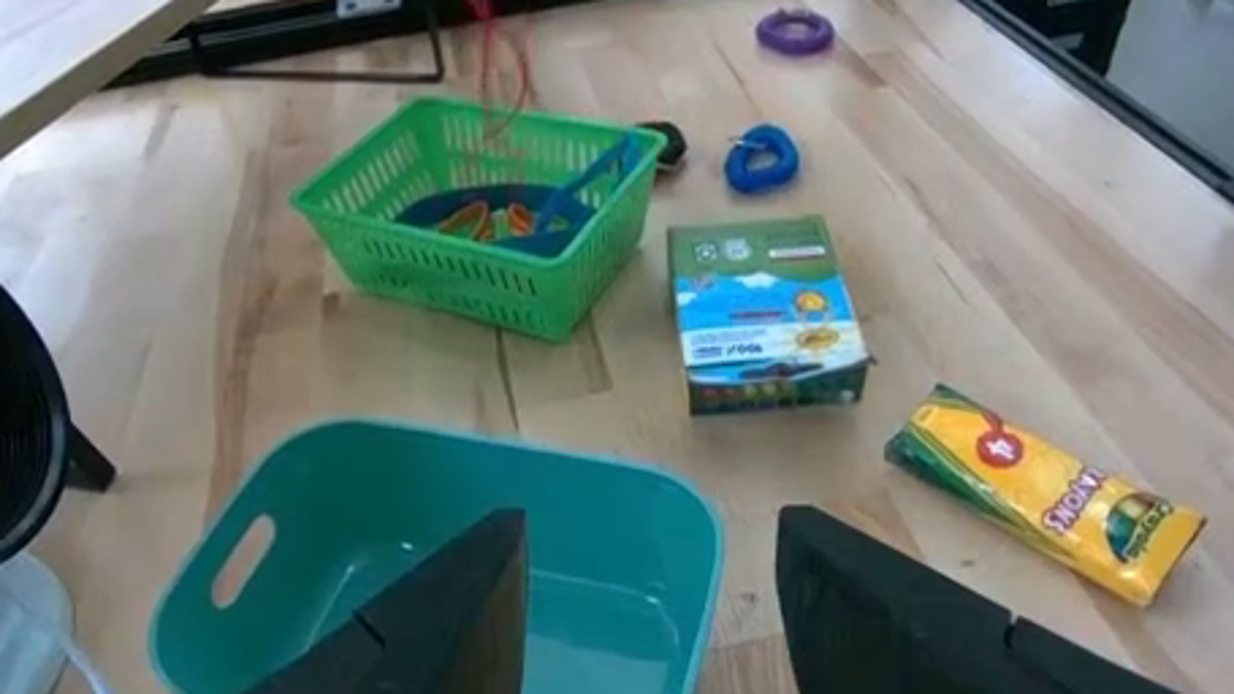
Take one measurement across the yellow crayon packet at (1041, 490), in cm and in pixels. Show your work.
Actual size ≈ 3.3 cm
Edges: (1019, 536), (1061, 451)
Size in the image = sqrt((1061 - 1019)^2 + (536 - 451)^2) = 95 px
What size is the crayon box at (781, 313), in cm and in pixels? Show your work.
Actual size ≈ 7.2 cm
Edges: (677, 322), (853, 308)
Size in the image = sqrt((853 - 677)^2 + (322 - 308)^2) = 177 px
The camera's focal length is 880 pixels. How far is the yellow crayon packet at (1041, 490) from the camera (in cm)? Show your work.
Depth = focal length * actual size / size in the image = 880 * 3.3 / 95 = 30.6 cm
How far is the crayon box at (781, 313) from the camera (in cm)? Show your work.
Depth = focal length * actual size / size in the image = 880 * 7.2 / 177 = 35.8 cm
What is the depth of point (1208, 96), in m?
2.107
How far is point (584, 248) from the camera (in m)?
0.370
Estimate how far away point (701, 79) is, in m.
0.582
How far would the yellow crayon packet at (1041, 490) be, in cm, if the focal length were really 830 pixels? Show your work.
Depth = focal length * actual size / size in the image = 830 * 3.3 / 95 = 28.8 cm
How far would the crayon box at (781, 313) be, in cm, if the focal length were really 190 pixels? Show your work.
Depth = focal length * actual size / size in the image = 190 * 7.2 / 177 = 7.7 cm
